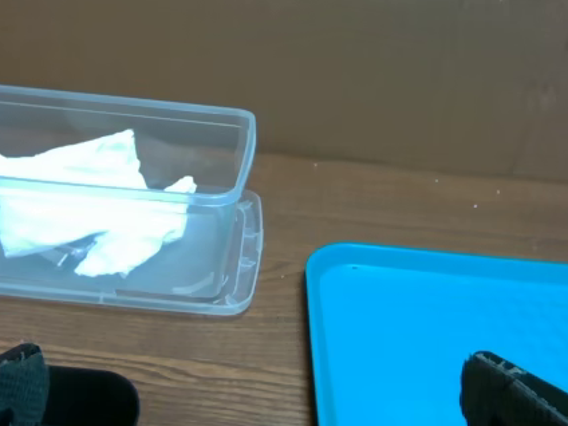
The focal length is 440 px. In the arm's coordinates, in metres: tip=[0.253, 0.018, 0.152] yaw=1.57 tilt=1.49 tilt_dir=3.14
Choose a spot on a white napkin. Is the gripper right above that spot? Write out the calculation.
White napkin: at (46, 219)
Where the gripper would land: below the picture
Gap right in the picture: about -0.148 m
Gap up in the picture: about 0.209 m
Picture right, in the arm's axes = (cos(yaw), sin(yaw)) = (cos(1.57), sin(1.57)) = (0.001, 1.000)
Picture up, in the arm's axes = (-sin(yaw), cos(yaw)) = (-1.000, 0.001)
Move = gap right * picture right + gap up * picture up = -0.148 * (0.001, 1.000) + 0.209 * (-1.000, 0.001) = (-0.209, -0.148) m
Target = tip + move = (0.253, 0.018) + (-0.209, -0.148) = (0.044, -0.130) m
Length of the move = sqrt((-0.209)^2 + (-0.148)^2) = 0.256 m
Lined up (within 0.02 m)? 0.256 >= 0.02, so no
